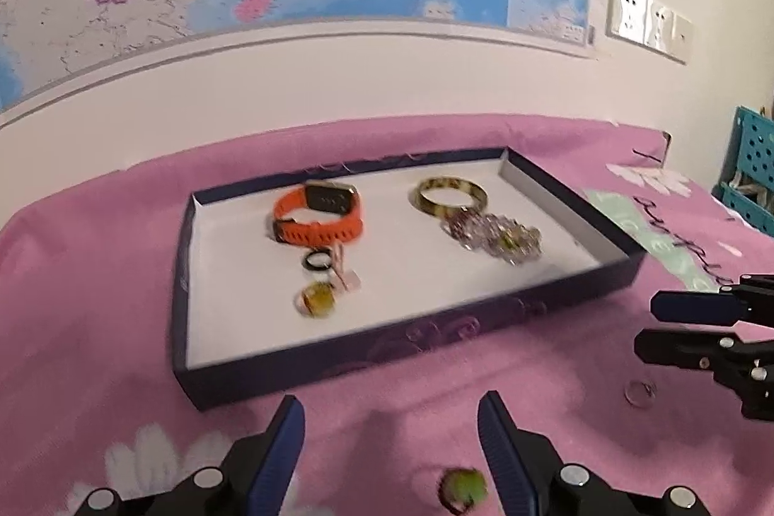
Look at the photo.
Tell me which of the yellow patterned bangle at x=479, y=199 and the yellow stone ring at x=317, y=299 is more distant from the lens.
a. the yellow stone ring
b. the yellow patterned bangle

b

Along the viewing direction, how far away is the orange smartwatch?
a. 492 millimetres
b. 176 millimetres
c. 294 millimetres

c

